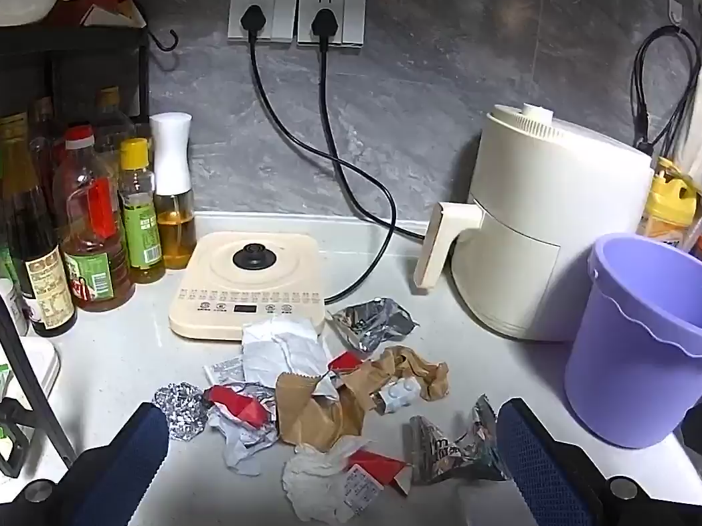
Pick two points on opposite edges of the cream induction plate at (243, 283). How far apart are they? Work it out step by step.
True size ≈ 17.2 cm
Edge pixels: (179, 286), (324, 286)
Size in the image = 324 − 179 = 145 px
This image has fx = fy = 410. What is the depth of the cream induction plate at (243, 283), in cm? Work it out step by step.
Distance = focal length × true size ÷ size in the image = 410 × 17.2 ÷ 145 = 48.6 cm
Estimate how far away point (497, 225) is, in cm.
43.2
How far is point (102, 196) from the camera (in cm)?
38.7
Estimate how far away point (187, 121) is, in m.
0.454
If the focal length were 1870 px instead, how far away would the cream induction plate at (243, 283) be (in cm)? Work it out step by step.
Distance = focal length × true size ÷ size in the image = 1870 × 17.2 ÷ 145 = 221.8 cm
